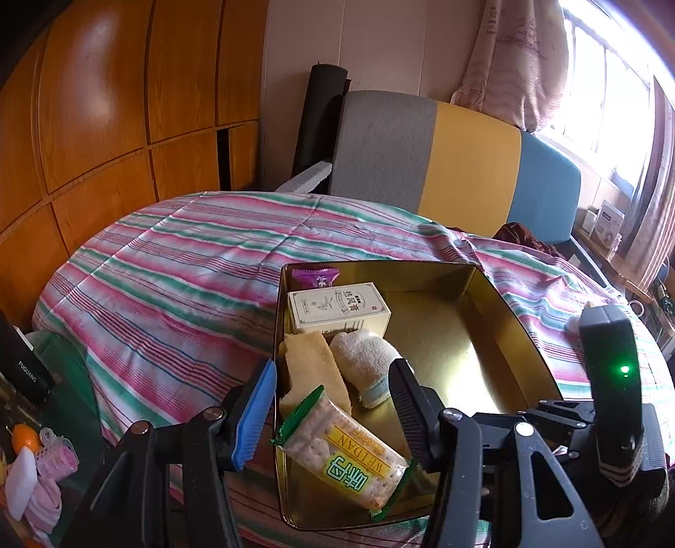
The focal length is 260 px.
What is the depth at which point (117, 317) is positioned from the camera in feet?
0.93

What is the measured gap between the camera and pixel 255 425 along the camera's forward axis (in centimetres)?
8.0

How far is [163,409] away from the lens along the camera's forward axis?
0.21 metres

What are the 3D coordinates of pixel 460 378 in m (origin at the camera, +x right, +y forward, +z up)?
(0.150, 0.267, -0.098)

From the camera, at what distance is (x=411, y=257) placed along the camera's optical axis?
1.477 ft

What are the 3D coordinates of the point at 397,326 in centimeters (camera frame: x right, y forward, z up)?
(8.4, 32.4, -4.1)

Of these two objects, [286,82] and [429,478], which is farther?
[286,82]

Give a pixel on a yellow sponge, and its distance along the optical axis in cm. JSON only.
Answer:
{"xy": [312, 367], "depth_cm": 21.1}

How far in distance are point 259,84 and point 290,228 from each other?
3.903 feet

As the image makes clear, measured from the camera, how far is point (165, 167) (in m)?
0.72

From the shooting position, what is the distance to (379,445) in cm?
17.2

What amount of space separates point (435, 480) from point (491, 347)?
0.644 ft

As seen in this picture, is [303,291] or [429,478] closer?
[429,478]

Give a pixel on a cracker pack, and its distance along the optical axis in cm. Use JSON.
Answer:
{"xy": [350, 455], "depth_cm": 15.9}

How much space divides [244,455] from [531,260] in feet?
2.03

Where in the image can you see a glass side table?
(79, 407)

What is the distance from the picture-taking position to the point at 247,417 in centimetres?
7.6

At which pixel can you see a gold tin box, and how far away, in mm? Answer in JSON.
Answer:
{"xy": [498, 308], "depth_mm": 300}

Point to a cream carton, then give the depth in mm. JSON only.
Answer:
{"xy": [338, 310], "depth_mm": 266}

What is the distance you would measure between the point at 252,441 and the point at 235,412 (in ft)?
0.04

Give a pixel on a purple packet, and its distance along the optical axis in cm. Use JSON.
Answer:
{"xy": [317, 277], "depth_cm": 31.9}

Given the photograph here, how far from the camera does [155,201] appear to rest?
729 mm

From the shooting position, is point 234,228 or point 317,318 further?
point 234,228
